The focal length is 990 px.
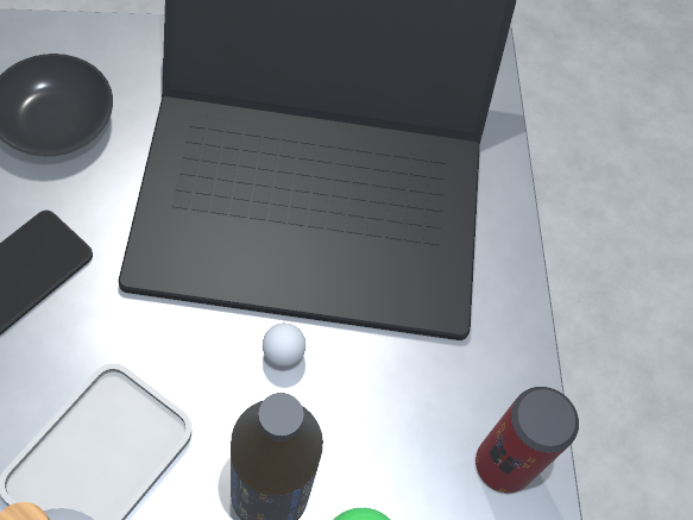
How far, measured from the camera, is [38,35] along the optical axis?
104.3 centimetres

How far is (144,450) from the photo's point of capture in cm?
85.0

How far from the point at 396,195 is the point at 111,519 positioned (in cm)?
40.7

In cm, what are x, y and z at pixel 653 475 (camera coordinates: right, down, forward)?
(49.5, 34.8, 161.1)

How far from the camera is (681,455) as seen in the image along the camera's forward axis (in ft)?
5.355

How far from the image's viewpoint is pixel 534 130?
1.900 m

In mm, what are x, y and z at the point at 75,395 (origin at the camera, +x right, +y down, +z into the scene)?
(-237, 119, 858)

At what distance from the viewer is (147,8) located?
1.939 meters

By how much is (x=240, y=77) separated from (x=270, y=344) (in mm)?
287

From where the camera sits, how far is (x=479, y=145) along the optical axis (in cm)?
102.4

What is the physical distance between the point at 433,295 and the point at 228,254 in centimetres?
19.8

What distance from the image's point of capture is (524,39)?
6.564 feet

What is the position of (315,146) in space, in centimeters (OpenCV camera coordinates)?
(-3.1, -11.5, 100.0)

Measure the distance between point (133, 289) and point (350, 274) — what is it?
8.00 inches

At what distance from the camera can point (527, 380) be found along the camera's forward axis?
921mm

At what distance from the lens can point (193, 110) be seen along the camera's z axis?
3.298ft
